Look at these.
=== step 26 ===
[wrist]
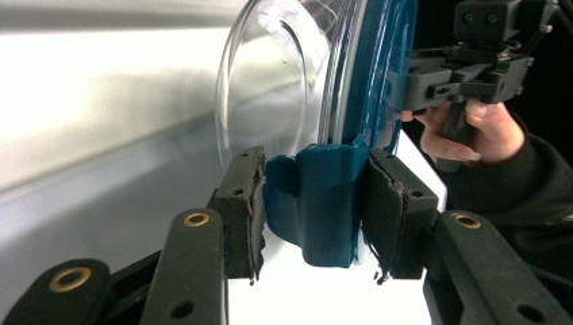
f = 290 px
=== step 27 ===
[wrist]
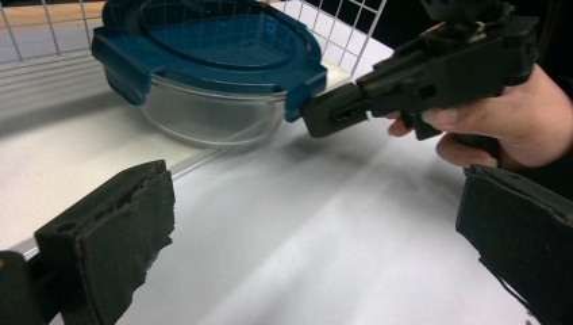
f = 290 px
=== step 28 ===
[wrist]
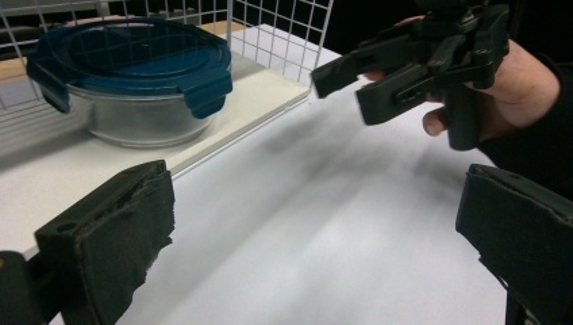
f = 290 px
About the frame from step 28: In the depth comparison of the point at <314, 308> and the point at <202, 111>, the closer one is the point at <314, 308>.
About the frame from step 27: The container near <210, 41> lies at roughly 22 centimetres from the camera.
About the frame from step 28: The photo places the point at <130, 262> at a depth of 7 centimetres.
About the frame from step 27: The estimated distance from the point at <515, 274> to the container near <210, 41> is 22 centimetres.
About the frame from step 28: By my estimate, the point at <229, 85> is 25 centimetres from the camera.
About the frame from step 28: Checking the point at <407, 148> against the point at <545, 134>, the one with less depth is the point at <545, 134>.
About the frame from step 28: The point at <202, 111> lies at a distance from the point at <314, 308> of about 17 centimetres.
